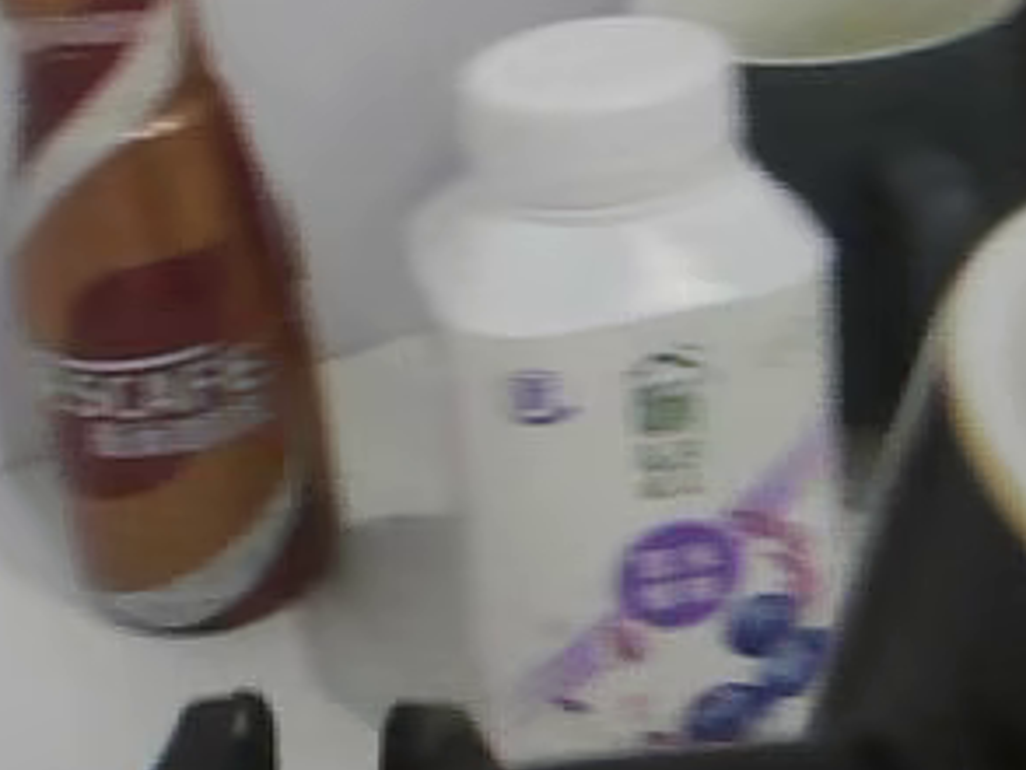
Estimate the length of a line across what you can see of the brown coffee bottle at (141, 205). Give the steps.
True size: about 4.7 cm
Edge pixels: (13, 236), (261, 178)
Size in the image = sqrt((261 - 13)^2 + (236 - 178)^2) = 255 px
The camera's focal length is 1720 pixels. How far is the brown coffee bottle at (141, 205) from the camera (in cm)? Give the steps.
Depth = focal length * true size / size in the image = 1720 * 4.7 / 255 = 31.7 cm
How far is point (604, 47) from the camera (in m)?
0.259
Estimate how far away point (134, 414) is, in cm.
32.0
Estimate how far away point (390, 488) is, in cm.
38.1
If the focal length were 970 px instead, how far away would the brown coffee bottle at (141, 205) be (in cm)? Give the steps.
Depth = focal length * true size / size in the image = 970 * 4.7 / 255 = 17.9 cm
